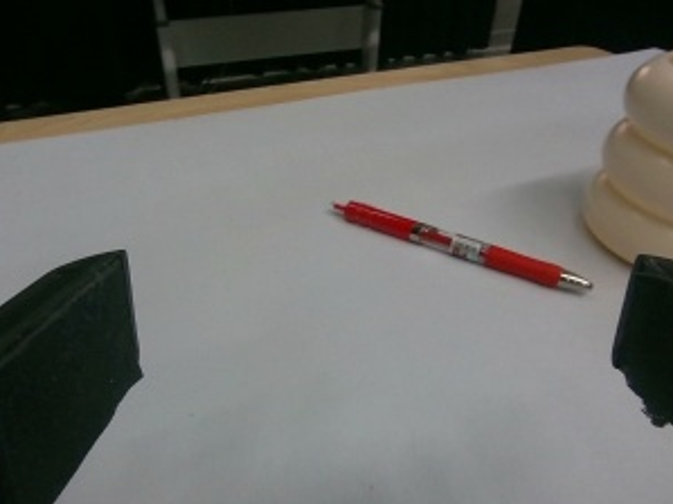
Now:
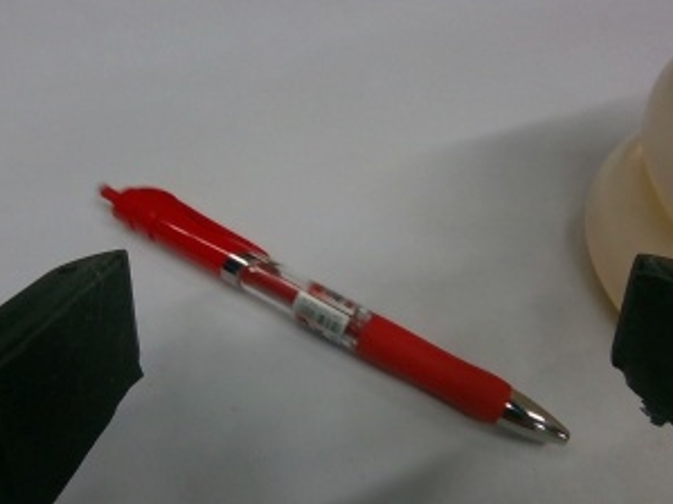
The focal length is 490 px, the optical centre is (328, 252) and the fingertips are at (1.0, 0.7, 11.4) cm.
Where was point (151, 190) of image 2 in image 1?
[361, 203]
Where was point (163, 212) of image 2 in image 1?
[374, 211]
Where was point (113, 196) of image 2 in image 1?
[342, 207]
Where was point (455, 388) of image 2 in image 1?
[535, 271]
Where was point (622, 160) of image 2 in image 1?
[594, 181]
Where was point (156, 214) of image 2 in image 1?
[372, 212]
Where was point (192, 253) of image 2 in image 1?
[394, 227]
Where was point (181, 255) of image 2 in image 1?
[383, 232]
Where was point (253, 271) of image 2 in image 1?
[426, 231]
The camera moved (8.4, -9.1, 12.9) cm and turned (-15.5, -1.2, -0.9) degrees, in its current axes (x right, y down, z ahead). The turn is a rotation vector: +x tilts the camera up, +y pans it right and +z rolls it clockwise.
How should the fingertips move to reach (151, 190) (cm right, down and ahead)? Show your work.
In image 1: (361, 203)
Lens distortion: small
Without the rotation = (361, 203) rotated by (15.5, 1.2, 0.9) degrees = (376, 62)
Shift in x = 376 - 151 = 225 px
Pixels from centre = 376 - 328 = 48 px
Depth = (focal length · move right - pixels from centre · move ahead) / shift = (490 · 8.4 - 48 · 12.9) / 225 = (4116 - 619.2) / 225 = 3496.8 / 225 = 15.5 cm
Right of the camera = (x - centre x) · depth / focal length = (151 - 328) · 15.5 / 490 = -5.6 cm
Down from the camera = (y - centre y) · depth / focal length = (190 - 252) · 15.5 / 490 = -2.0 cm
Offset = (right, down, depth) - fingertips = (-5.6, -2.0, 15.5) - (1.0, 0.7, 11.4) = (-6.6, -2.7, 4.1) cm
If I closed now, would that point be between the fingertips? no
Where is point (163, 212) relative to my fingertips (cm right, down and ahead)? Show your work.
In image 1: (374, 211)
Lens distortion: small
Without the rotation = (374, 211) rotated by (15.5, 1.2, 0.9) degrees = (389, 72)
Shift in x = 389 - 163 = 226 px
Pixels from centre = 389 - 328 = 61 px
Depth = (focal length · move right - pixels from centre · move ahead) / shift = (490 · 8.4 - 61 · 12.9) / 226 = (4116 - 786.9) / 226 = 3329.1 / 226 = 14.7 cm
Right of the camera = (x - centre x) · depth / focal length = (163 - 328) · 14.7 / 490 = -5.0 cm
Down from the camera = (y - centre y) · depth / focal length = (212 - 252) · 14.7 / 490 = -1.2 cm
Offset = (right, down, depth) - fingertips = (-5.0, -1.2, 14.7) - (1.0, 0.7, 11.4) = (-6.0, -1.9, 3.3) cm
If I closed now, would that point be between the fingertips? no
